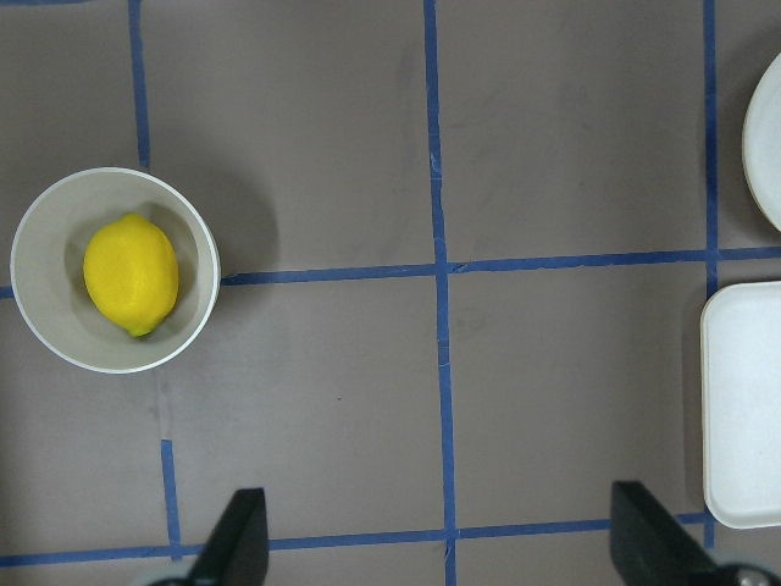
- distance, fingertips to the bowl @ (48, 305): 391 mm.
